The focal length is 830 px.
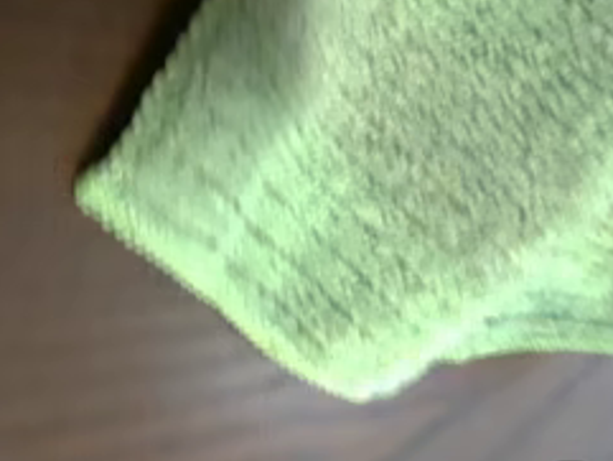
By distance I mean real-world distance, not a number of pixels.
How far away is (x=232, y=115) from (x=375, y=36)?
3.0 cm

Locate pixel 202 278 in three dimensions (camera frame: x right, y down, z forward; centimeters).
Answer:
(-1.9, 0.9, 14.7)

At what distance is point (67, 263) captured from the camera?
0.408ft

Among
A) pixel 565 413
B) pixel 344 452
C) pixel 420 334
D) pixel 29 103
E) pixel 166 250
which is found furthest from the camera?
pixel 565 413

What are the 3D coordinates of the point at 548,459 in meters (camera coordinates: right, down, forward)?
(0.099, 0.097, 0.378)

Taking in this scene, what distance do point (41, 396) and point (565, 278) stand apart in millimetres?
165

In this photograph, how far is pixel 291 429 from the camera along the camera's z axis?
0.199m

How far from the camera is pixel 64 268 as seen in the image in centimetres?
12.4

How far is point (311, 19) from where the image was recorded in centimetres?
13.7

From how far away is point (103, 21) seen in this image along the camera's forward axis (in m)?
0.113

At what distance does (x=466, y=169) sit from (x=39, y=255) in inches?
3.19

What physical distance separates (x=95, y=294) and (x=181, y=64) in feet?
0.129

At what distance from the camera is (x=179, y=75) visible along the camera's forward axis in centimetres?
12.6

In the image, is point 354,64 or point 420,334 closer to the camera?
point 354,64

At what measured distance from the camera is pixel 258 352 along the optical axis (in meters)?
0.175

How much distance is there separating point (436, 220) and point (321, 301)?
2.6 cm

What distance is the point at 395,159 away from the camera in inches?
6.16

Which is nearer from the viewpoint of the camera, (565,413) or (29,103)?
(29,103)

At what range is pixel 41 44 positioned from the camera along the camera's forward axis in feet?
0.348

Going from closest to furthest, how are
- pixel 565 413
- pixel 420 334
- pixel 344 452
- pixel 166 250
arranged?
pixel 166 250, pixel 420 334, pixel 344 452, pixel 565 413

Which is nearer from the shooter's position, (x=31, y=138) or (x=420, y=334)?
(x=31, y=138)

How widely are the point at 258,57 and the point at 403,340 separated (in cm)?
6.8

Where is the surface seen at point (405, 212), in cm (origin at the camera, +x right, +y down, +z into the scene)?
(1.8, -0.3, 16.1)
